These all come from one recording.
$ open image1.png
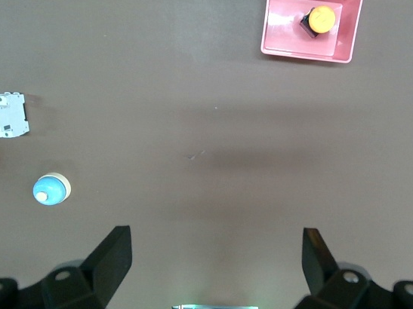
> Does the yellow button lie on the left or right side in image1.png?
Right.
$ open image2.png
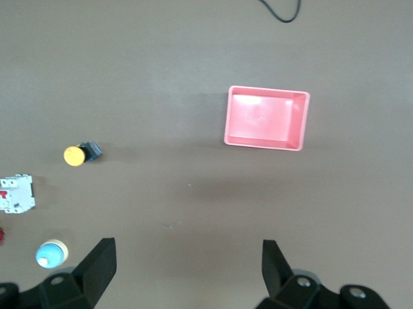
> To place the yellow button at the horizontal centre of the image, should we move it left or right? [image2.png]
Right.
